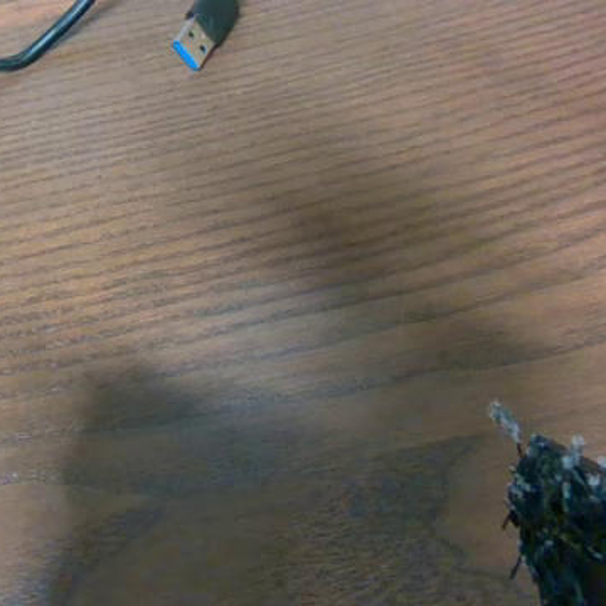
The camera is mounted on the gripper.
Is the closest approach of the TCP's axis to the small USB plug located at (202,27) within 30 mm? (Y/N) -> N
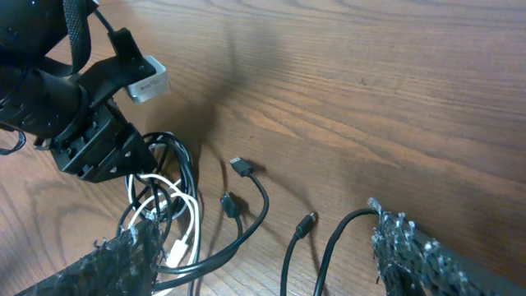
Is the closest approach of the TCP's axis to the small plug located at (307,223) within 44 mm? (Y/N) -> N
